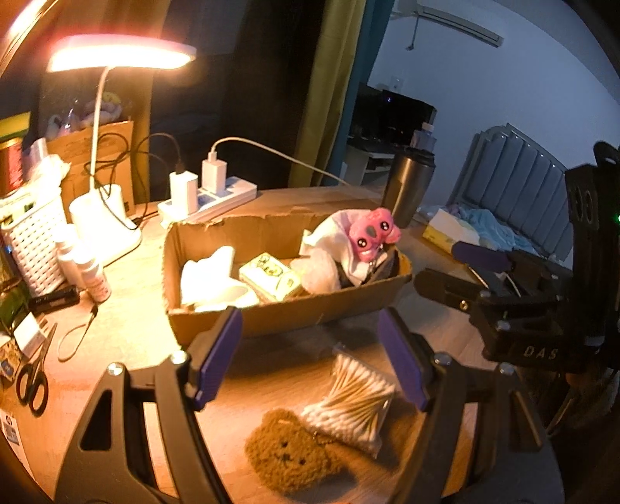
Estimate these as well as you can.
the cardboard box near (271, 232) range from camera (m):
0.293
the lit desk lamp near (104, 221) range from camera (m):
0.241
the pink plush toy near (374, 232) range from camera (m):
0.285
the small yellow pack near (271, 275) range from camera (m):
0.261
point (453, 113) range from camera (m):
1.497
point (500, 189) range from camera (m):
1.530
